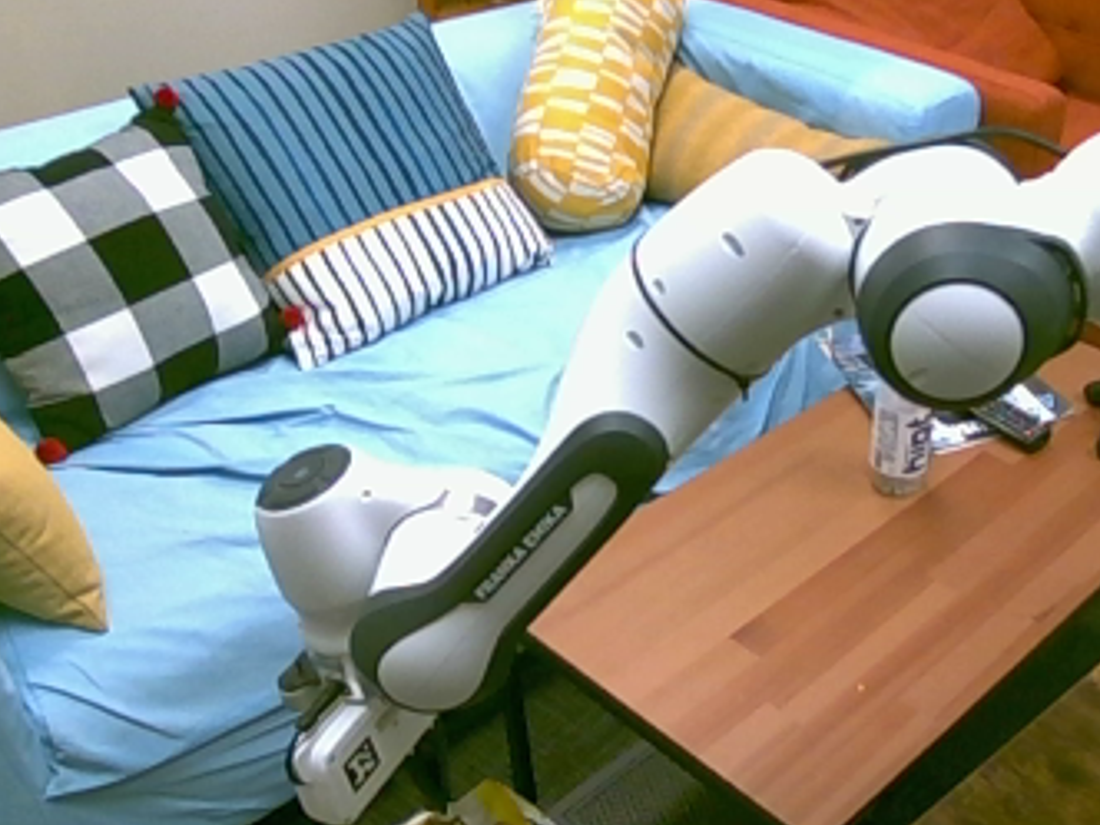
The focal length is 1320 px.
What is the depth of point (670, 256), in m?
0.767
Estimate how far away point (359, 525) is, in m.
0.871
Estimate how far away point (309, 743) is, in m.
0.917
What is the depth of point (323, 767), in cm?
91.6
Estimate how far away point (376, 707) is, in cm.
95.5
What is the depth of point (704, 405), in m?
0.794
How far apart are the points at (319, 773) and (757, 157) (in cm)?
52.3
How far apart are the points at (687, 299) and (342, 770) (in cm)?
43.6
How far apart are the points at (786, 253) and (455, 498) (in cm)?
29.4
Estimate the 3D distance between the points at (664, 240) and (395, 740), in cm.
45.2
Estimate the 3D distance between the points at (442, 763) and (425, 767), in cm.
2.2
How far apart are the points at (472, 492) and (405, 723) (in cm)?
21.5
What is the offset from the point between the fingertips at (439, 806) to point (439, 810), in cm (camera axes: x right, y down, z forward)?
0.4, -0.1, -1.5
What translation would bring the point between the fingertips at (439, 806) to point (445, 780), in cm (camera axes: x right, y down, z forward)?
1.0, -2.6, -1.8
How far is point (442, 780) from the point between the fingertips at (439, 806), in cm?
3.6
